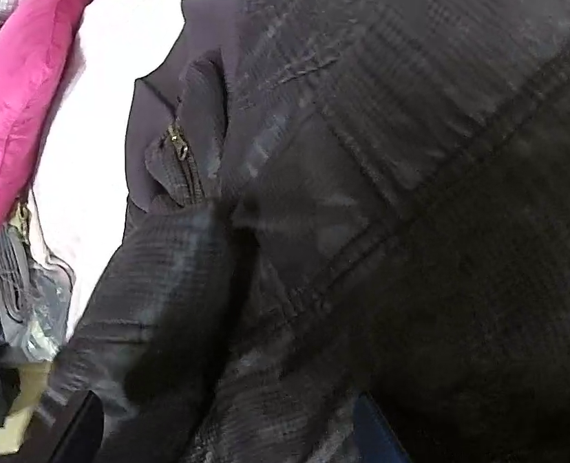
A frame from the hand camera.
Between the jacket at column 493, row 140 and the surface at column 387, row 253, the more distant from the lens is the surface at column 387, row 253.
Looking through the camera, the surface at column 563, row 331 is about 2.9 in away.
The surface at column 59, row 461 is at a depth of 2.8 in.
